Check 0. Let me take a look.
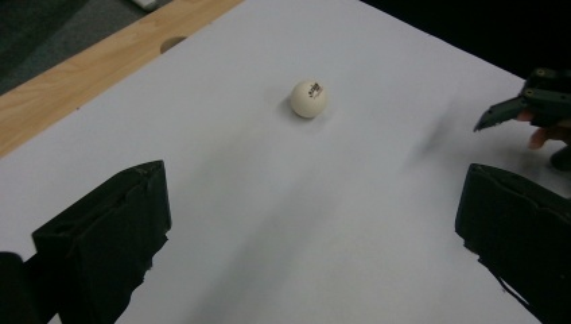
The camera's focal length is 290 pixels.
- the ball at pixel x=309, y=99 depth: 30.1 cm
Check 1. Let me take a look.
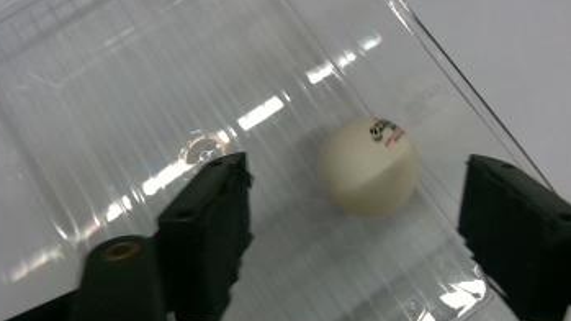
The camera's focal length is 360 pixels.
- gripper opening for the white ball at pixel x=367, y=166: 4.0 cm
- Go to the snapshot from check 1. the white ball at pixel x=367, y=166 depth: 13.6 cm
